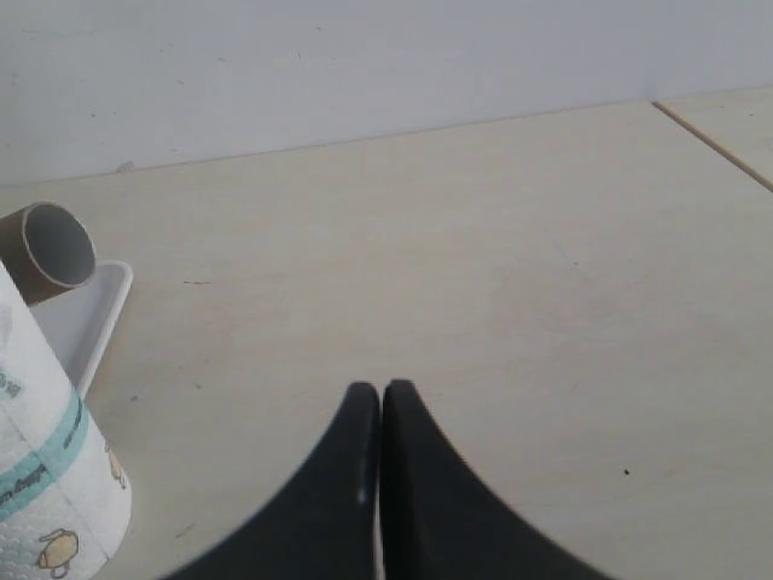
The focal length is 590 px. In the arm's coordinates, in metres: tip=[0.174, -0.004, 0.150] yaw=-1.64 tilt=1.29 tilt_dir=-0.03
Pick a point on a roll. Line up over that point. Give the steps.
Roll: at (50, 483)
Spot straight below the gripper: below the picture
Error right in the picture ≈ -0.155 m
Error up in the picture ≈ 0.073 m
Picture right, in the arm's axes = (cos(yaw), sin(yaw)) = (cos(-1.64), sin(-1.64)) = (-0.069, -0.998)
Picture up, in the arm's axes = (-sin(yaw), cos(yaw)) = (0.998, -0.069)
Move = error right × picture right + error up × picture up = -0.155 × (-0.069, -0.998) + 0.073 × (0.998, -0.069) = (0.084, 0.150) m
Goal = tip + move = (0.174, -0.004) + (0.084, 0.150) = (0.258, 0.146) m
Length of the move = √(0.084² + 0.150²) = 0.172 m
Lined up already (within 0.02 m)? 0.172 ≥ 0.02, so no
